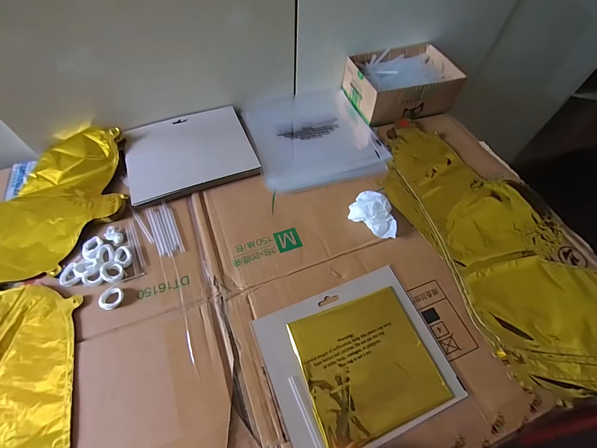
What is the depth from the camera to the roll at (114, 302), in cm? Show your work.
Edges: (98, 298), (123, 298)
Real size parallel to the image plane ≈ 3.0 cm
Size in the image = 123 - 98 = 25 px
Focal length ≈ 290 px
Depth = focal length × real size / size in the image = 290 × 3.0 / 25 = 34.8 cm
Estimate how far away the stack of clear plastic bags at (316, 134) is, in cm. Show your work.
Edges: (265, 182), (391, 154)
Real size parallel to the image plane ≈ 23.3 cm
Size in the image = √((391 - 265)² + (182 - 154)²) = 129 px
Depth = focal length × real size / size in the image = 290 × 23.3 / 129 = 52.4 cm
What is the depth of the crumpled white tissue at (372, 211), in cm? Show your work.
Edges: (348, 219), (395, 219)
Real size parallel to the image plane ≈ 6.7 cm
Size in the image = 395 - 348 = 47 px
Depth = focal length × real size / size in the image = 290 × 6.7 / 47 = 41.3 cm
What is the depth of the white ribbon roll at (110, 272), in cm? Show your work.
Edges: (99, 272), (124, 272)
Real size parallel to the image plane ≈ 3.1 cm
Size in the image = 124 - 99 = 25 px
Depth = focal length × real size / size in the image = 290 × 3.1 / 25 = 36.0 cm
